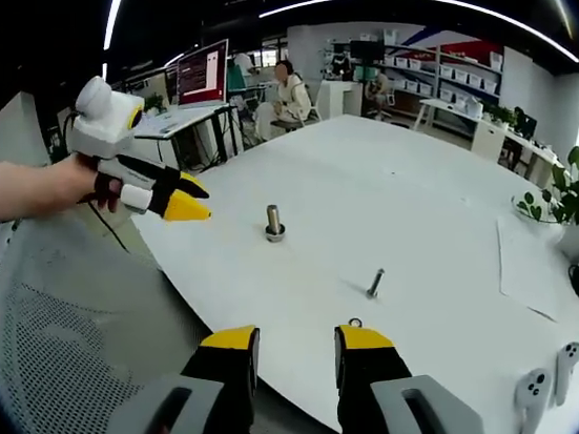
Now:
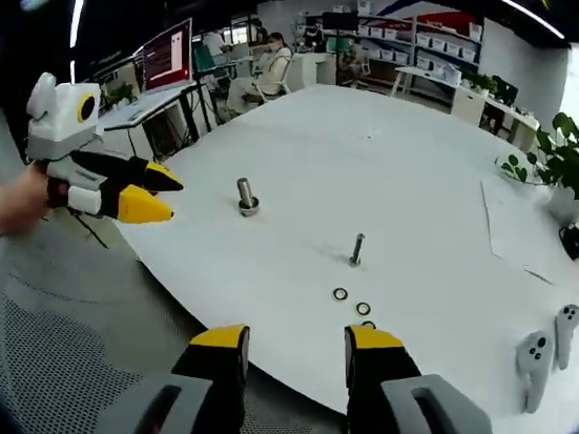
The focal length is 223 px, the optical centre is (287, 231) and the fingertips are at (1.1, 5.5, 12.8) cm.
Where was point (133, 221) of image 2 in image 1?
[178, 218]
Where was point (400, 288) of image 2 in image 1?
[413, 322]
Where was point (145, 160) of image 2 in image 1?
[178, 171]
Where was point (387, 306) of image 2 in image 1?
[399, 338]
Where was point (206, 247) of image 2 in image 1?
[231, 267]
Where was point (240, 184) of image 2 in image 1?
[269, 210]
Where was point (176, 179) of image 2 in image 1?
[205, 190]
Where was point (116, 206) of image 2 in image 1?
[165, 205]
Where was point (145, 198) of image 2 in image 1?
[189, 201]
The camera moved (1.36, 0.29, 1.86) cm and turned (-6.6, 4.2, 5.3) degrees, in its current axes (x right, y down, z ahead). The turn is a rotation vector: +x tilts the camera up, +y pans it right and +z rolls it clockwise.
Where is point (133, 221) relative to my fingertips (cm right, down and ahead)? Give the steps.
Match in image 1: (178, 218)
Lens distortion: too large to triangulate
Estimated depth ~ 15.4 cm
Right of the camera ~ -12.9 cm
Down from the camera ~ -0.8 cm
From the fingertips = (right, down, depth) - fingertips = (-12.9, -0.8, 15.4) - (1.1, 5.5, 12.8) = (-14.0, -6.3, 2.6) cm
Would closing now pinch that exact spot? no
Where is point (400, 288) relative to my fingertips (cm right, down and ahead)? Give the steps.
Match in image 1: (413, 322)
Lens distortion: too large to triangulate
Estimated depth ~ 26.5 cm
Right of the camera ~ 15.3 cm
Down from the camera ~ 7.8 cm
From the fingertips = (right, down, depth) - fingertips = (15.3, 7.8, 26.5) - (1.1, 5.5, 12.8) = (14.2, 2.3, 13.7) cm
Would closing now pinch that exact spot? no
